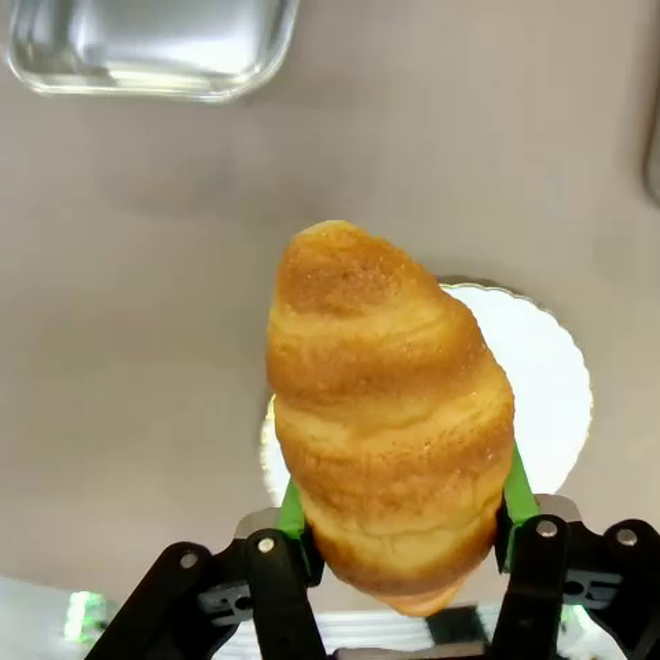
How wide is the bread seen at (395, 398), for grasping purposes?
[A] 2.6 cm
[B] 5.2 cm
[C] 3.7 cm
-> B
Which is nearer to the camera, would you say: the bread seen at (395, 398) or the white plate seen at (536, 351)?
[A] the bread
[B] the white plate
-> A
